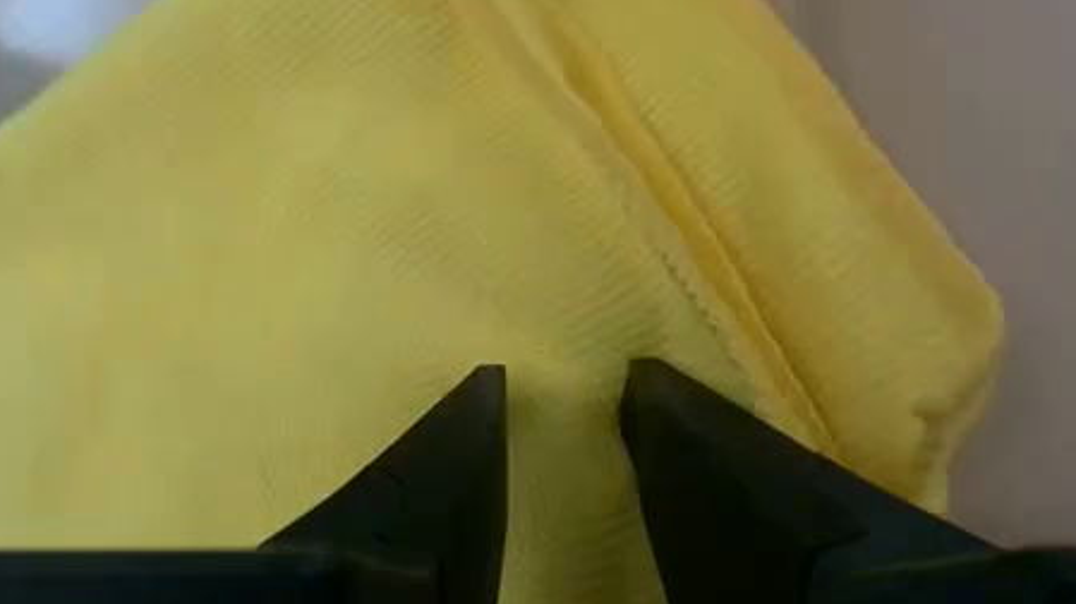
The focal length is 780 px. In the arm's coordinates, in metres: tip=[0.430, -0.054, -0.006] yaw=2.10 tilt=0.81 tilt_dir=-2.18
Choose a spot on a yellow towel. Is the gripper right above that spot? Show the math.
Yellow towel: at (463, 142)
Where the gripper would land: (564, 397)
Offset right in the image ≈ -0.013 m
Offset up in the image ≈ 0.041 m
Image right, in the arm's axes = (cos(yaw), sin(yaw)) = (cos(2.10), sin(2.10)) = (-0.505, 0.863)
Image up, in the arm's axes = (-sin(yaw), cos(yaw)) = (-0.863, -0.505)
Move = offset right × image right + offset up × image up = -0.013 × (-0.505, 0.863) + 0.041 × (-0.863, -0.505) = (-0.029, -0.032) m
Target = tip + move = (0.430, -0.054) + (-0.029, -0.032) = (0.401, -0.086) m
Length of the move = √((-0.029)² + (-0.032)²) = 0.043 m
Lined up (within 0.02 m)? 0.043 ≥ 0.02, so no
